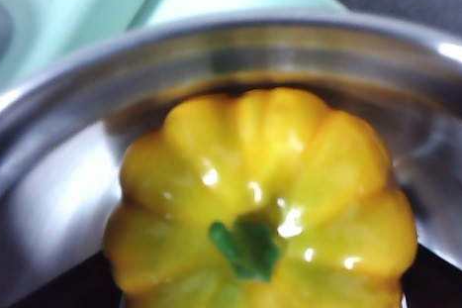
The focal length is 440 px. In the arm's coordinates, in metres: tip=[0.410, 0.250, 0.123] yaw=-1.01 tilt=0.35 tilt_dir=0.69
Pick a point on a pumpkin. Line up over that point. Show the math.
Pumpkin: at (258, 240)
Where the gripper would land: (264, 255)
Gap right in the picture ≈ 0.000 m
Gap up in the picture ≈ 0.013 m
Picture right, in the arm's axes = (cos(yaw), sin(yaw)) = (cos(-1.01), sin(-1.01)) = (0.532, -0.847)
Picture up, in the arm's axes = (-sin(yaw), cos(yaw)) = (0.847, 0.532)
Move = gap right · picture right + gap up · picture up = 0.000 · (0.532, -0.847) + 0.013 · (0.847, 0.532) = (0.011, 0.007) m
New position = tip + move = (0.410, 0.250) + (0.011, 0.007) = (0.421, 0.257) m
Distance to move = √(0.011² + 0.007²) = 0.013 m
Lined up to begin with (within 0.02 m)? 0.013 < 0.02, so yes
